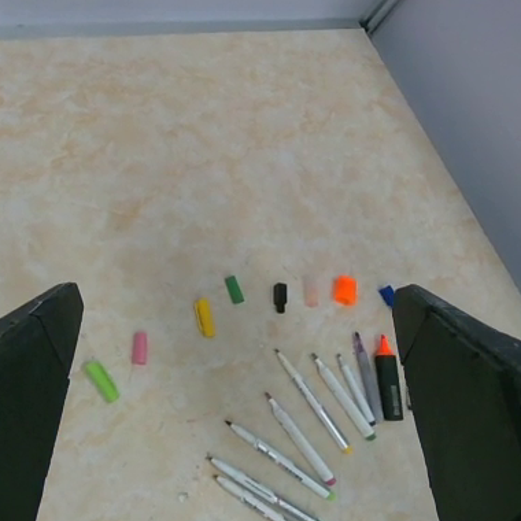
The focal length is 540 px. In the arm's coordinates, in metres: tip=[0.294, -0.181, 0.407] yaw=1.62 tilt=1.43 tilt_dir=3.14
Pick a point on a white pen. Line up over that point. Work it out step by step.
White pen: pixel (243, 495)
Where the gripper would land: (69, 469)
Error right in the image ≈ 0.164 m
Error up in the image ≈ -0.013 m
Image right, in the arm's axes = (cos(yaw), sin(yaw)) = (cos(1.62), sin(1.62)) = (-0.049, 0.999)
Image up, in the arm's axes = (-sin(yaw), cos(yaw)) = (-0.999, -0.049)
Move = error right × image right + error up × image up = 0.164 × (-0.049, 0.999) + (-0.013) × (-0.999, -0.049) = (0.005, 0.164) m
Goal = tip + move = (0.294, -0.181) + (0.005, 0.164) = (0.299, -0.017) m
Distance to move = √(0.005² + 0.164²) = 0.164 m
Lined up before moving (within 0.02 m)? 0.164 ≥ 0.02, so no
